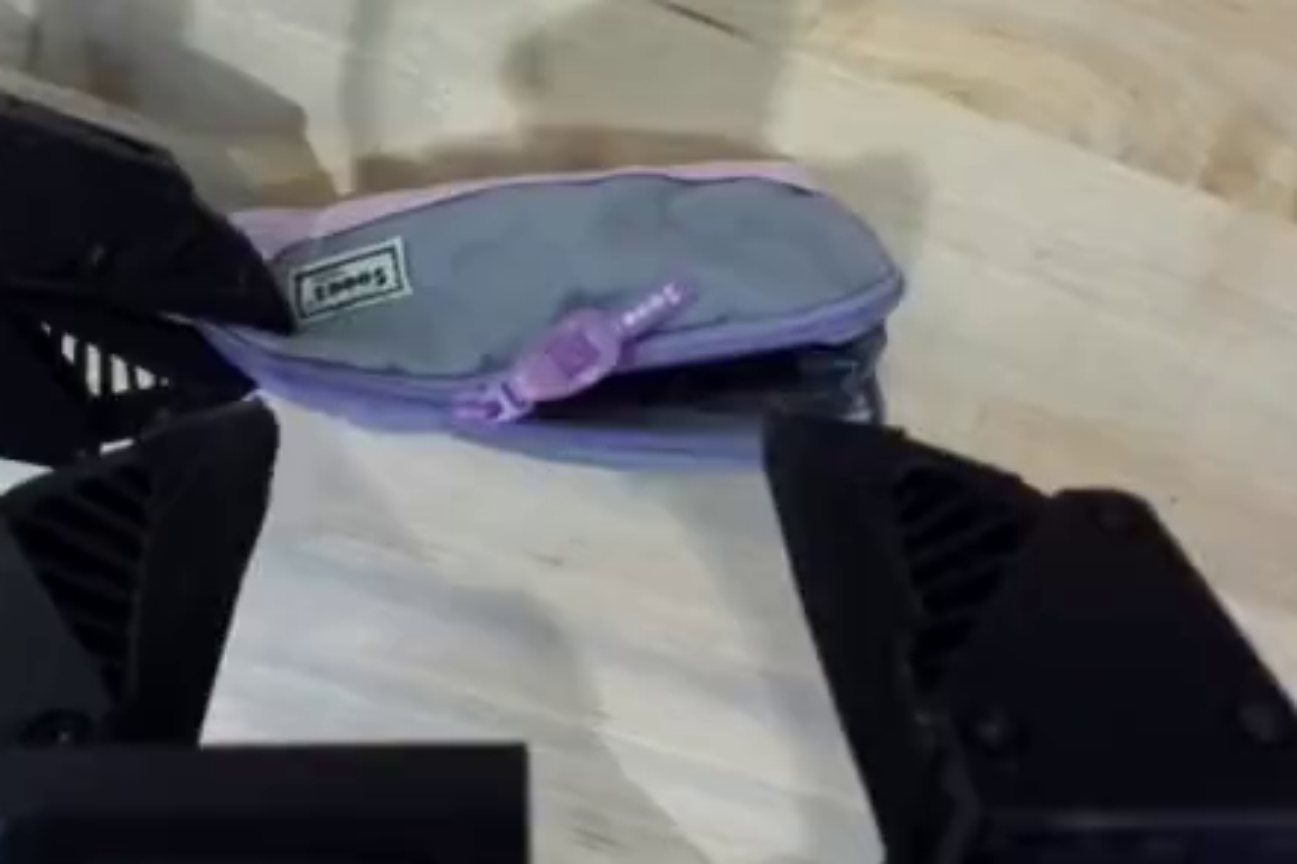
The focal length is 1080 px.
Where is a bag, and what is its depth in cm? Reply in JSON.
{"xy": [561, 316], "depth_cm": 29.6}
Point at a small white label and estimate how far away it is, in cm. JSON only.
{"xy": [358, 278], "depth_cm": 33.4}
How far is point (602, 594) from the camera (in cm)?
43.1
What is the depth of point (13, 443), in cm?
28.0
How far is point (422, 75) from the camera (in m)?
0.36
